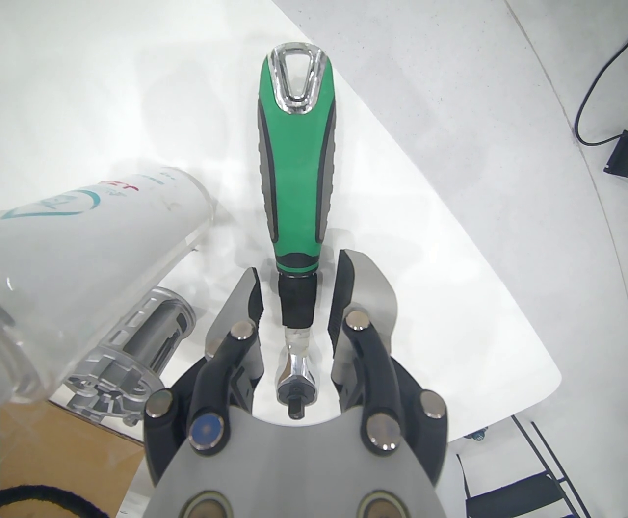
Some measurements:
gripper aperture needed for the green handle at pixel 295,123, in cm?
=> Best guess: 2.7 centimeters.
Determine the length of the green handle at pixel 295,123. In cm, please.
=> around 8.7 centimeters
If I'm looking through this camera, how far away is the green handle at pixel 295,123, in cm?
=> The depth is 7.7 centimeters.
